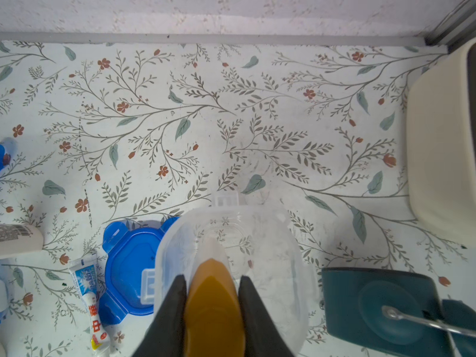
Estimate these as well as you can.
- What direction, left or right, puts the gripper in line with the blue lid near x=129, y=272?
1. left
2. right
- 1
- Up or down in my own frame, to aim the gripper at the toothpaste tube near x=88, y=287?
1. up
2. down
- 2
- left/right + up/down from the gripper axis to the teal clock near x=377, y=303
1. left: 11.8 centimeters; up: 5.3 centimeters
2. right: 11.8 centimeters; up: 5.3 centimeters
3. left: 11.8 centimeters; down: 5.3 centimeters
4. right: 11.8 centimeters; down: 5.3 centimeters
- 4
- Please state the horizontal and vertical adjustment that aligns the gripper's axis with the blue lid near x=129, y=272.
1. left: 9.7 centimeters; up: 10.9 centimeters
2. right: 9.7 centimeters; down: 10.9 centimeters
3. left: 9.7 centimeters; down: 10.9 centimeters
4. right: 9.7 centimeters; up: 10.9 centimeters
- 3
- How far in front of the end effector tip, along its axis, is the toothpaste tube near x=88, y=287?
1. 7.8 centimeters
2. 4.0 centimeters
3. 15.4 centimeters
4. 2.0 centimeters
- 1
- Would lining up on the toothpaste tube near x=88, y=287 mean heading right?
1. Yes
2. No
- 2
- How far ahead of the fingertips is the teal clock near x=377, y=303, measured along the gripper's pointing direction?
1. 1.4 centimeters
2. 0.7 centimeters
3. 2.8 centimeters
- 3
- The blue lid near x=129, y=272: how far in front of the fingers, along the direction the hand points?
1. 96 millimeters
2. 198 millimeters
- 1
